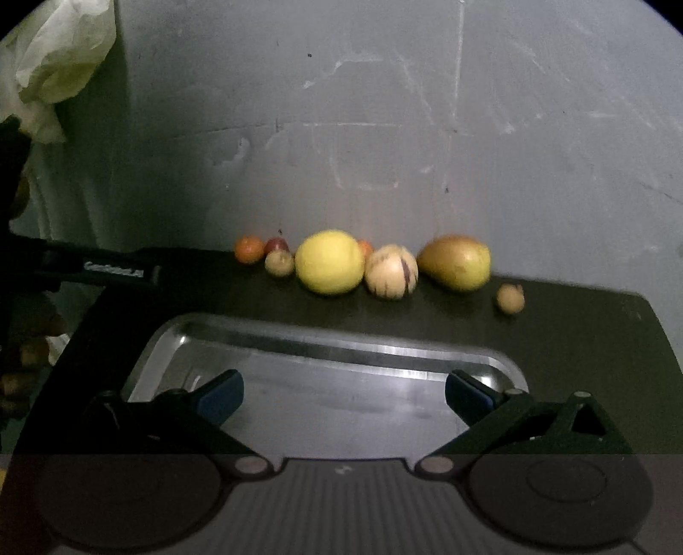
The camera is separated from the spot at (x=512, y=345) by 0.23 m.
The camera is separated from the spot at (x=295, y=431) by 0.19 m.
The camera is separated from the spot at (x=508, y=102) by 0.19 m.
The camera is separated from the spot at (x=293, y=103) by 0.22 m.
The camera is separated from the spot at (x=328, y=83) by 0.20 m.
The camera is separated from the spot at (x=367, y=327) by 0.25 m.
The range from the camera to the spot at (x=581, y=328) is 0.24 m.
